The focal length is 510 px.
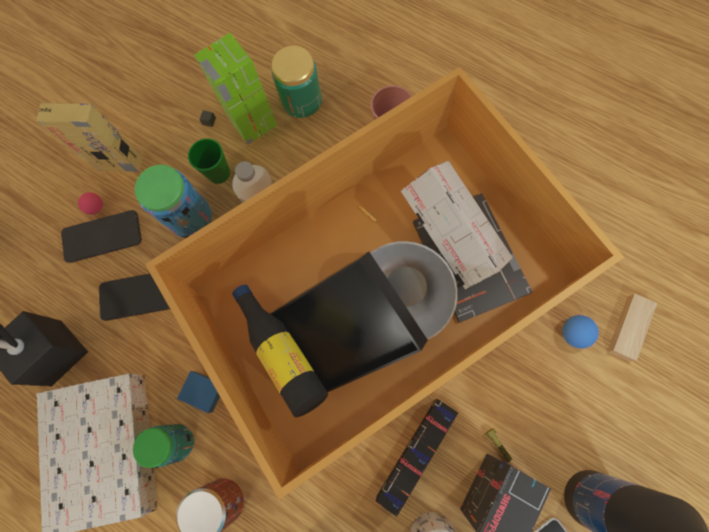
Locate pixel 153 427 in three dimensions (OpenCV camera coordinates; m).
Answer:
(-0.314, 0.253, 0.791)

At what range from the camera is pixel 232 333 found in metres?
0.91

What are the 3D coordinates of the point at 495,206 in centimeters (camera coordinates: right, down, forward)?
(26.6, -11.2, 95.0)

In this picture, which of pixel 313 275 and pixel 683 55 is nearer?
pixel 313 275

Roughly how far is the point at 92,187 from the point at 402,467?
79.3 cm

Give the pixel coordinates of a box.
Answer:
[456, 224]

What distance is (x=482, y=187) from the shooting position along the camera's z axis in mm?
961

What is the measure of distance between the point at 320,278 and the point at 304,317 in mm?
116

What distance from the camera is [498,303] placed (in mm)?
889

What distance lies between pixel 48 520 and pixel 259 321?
45.7cm

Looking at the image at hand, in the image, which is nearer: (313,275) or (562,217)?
(562,217)

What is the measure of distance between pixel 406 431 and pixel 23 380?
0.64 meters

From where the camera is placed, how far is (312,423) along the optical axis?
866 mm

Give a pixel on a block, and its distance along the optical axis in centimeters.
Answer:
(632,327), 85.7 centimeters

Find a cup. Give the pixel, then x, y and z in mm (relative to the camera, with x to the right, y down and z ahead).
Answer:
(207, 159), at (-285, -207, 981)

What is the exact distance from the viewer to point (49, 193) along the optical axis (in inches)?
39.78

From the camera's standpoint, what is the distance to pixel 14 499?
0.86 m

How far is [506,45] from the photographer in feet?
3.42

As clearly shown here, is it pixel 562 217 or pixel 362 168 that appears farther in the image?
pixel 362 168

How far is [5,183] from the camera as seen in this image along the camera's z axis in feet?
3.35
